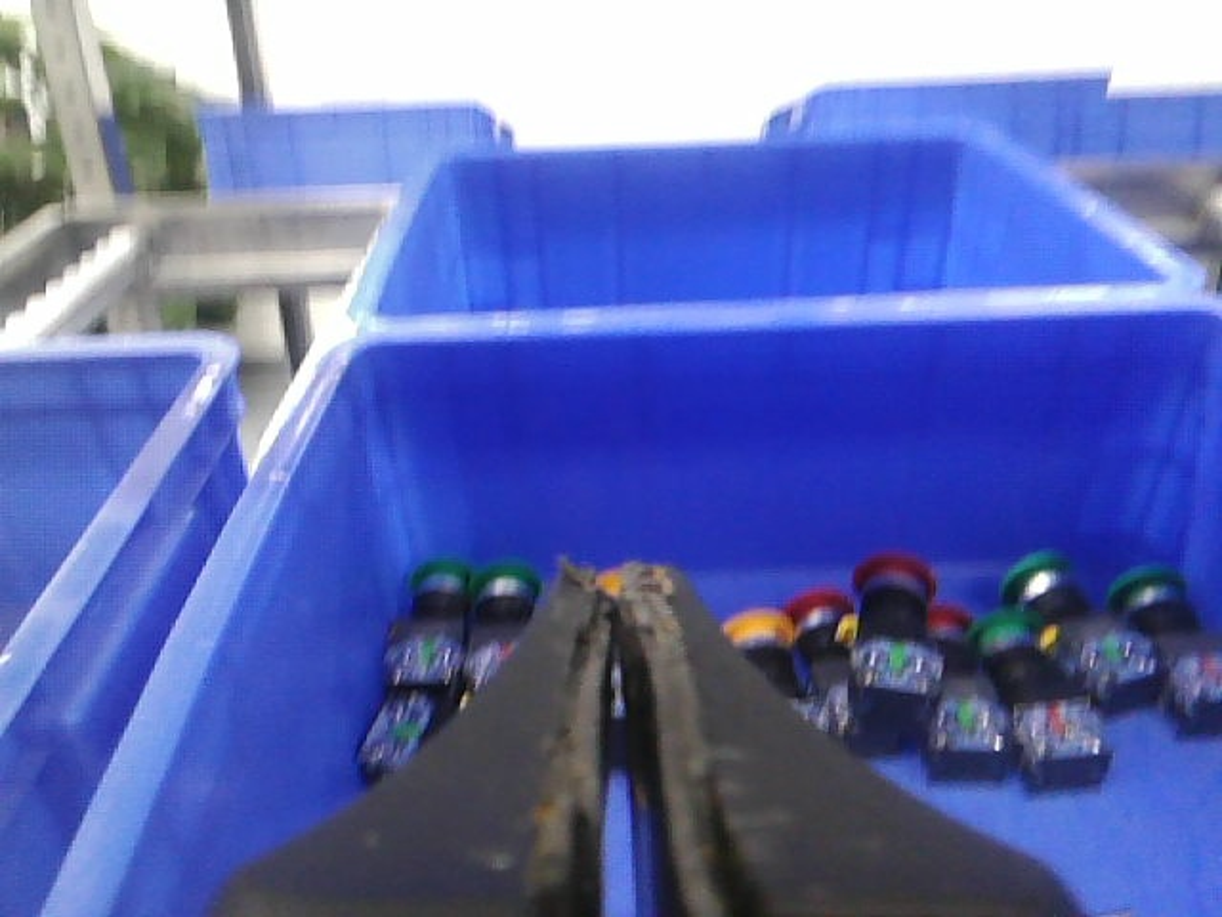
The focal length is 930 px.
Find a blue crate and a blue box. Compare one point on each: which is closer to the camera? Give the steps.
Blue crate: at (79, 486), depth ≈ 47.9 cm
Blue box: at (919, 214), depth ≈ 74.7 cm
Comparison: 47.9 < 74.7
Closer: blue crate
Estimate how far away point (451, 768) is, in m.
0.071
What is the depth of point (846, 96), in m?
1.432
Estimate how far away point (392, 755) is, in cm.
39.8
